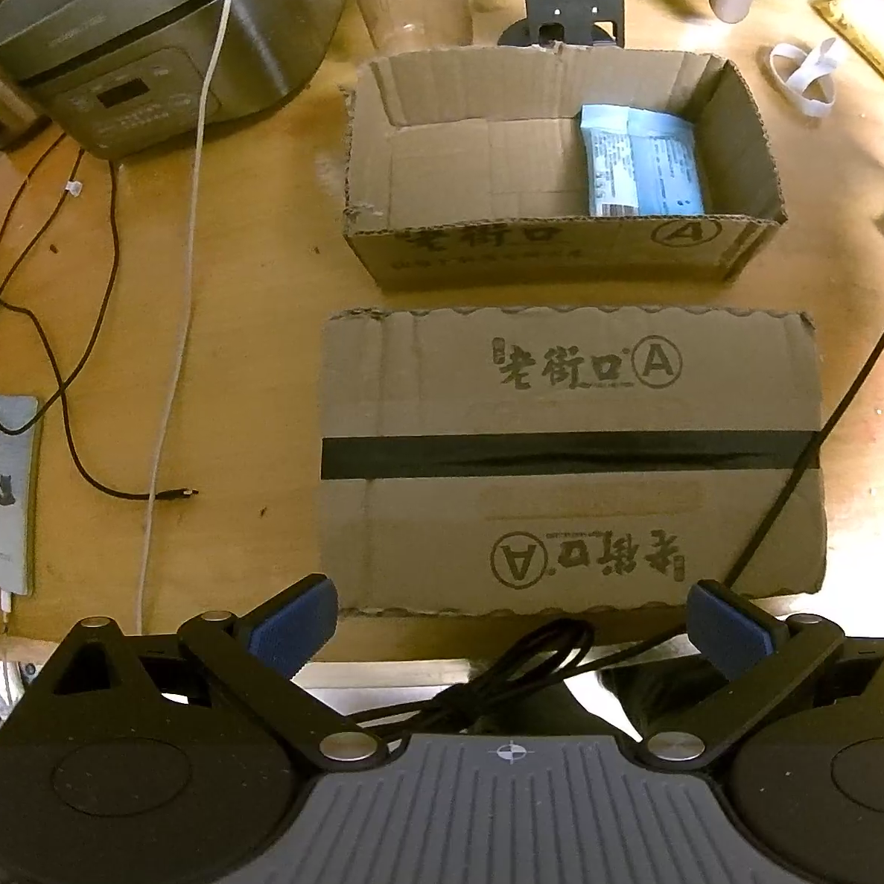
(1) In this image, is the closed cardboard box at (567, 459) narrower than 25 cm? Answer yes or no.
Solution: Yes.
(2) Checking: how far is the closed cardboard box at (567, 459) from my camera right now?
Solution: About 22.2 cm.
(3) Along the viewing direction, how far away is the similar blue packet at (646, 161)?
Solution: About 30.0 cm.
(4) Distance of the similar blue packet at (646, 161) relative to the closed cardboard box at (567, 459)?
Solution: About 20.7 cm.
